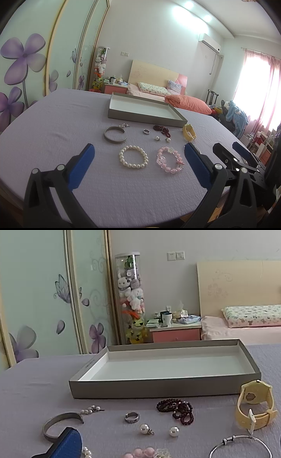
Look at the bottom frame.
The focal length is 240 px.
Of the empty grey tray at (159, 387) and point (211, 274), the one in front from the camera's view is the empty grey tray at (159, 387).
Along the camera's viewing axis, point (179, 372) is 468 mm out.
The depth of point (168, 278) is 2395 mm.
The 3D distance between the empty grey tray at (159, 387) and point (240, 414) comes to 142 mm.
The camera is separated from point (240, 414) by 269 mm.
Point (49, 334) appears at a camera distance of 1405 mm.
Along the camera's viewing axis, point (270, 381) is 373 mm out.
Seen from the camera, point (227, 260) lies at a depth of 2225 mm.
